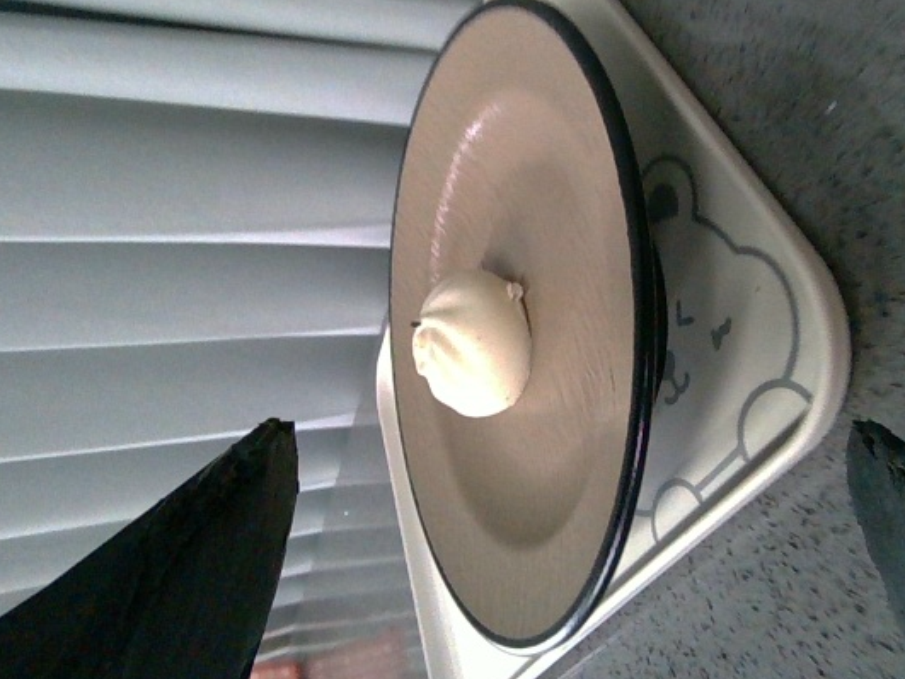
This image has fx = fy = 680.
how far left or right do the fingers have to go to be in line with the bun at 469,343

Left by 1.9 centimetres.

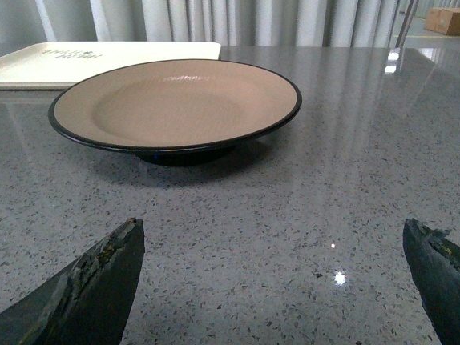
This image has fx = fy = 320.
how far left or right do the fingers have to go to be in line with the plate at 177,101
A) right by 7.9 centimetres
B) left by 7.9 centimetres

B) left by 7.9 centimetres

